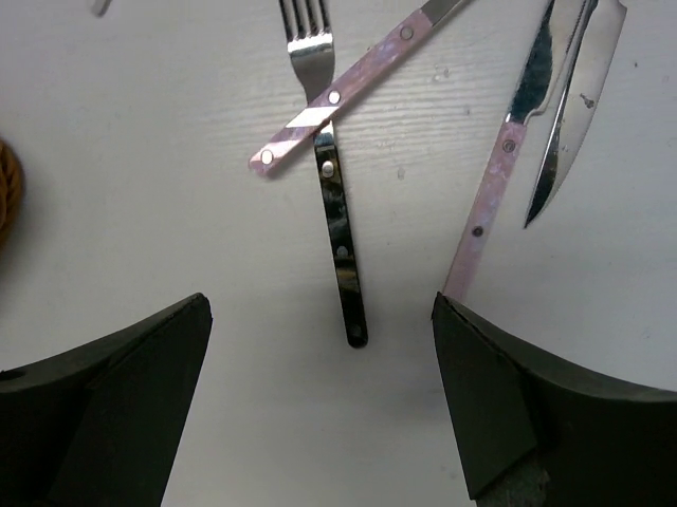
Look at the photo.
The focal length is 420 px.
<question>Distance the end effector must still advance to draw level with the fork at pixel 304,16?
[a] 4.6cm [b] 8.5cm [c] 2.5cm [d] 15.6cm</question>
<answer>[d]</answer>
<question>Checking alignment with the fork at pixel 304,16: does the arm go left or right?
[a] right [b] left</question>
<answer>[b]</answer>
